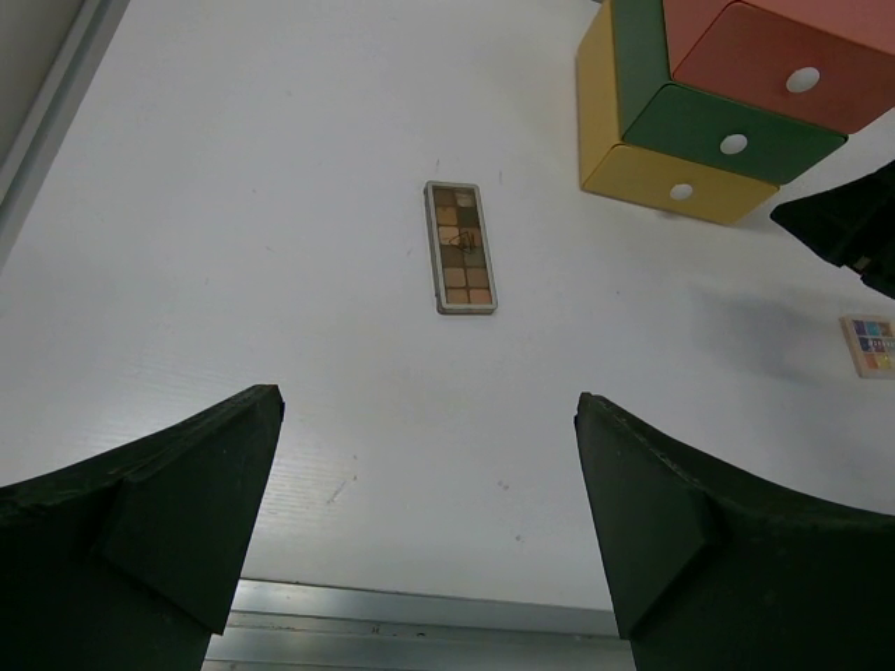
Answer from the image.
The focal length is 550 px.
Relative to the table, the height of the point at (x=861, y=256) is 17.2 cm.
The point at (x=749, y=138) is 12.0 cm above the table.
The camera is 41.7 cm above the table.
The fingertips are 27.5 cm off the table.
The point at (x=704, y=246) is 0.0 cm above the table.
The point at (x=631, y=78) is 10.4 cm above the table.
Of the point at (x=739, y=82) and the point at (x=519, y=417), the point at (x=739, y=82) is higher.
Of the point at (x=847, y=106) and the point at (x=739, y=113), the point at (x=739, y=113) is lower.
